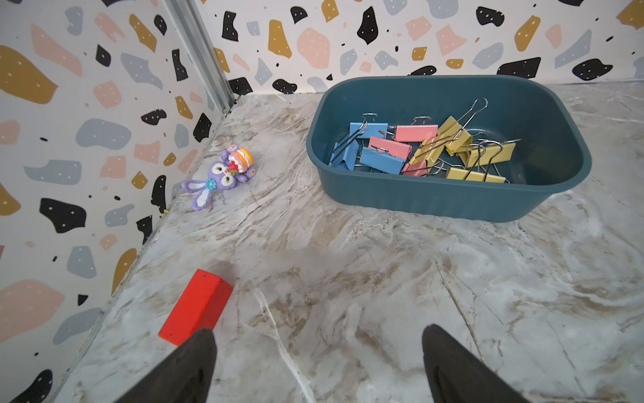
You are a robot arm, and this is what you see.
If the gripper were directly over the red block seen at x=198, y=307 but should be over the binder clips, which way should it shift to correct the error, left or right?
right

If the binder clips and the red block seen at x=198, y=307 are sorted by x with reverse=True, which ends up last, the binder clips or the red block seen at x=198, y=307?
the red block

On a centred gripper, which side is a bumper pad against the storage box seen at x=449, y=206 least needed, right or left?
left

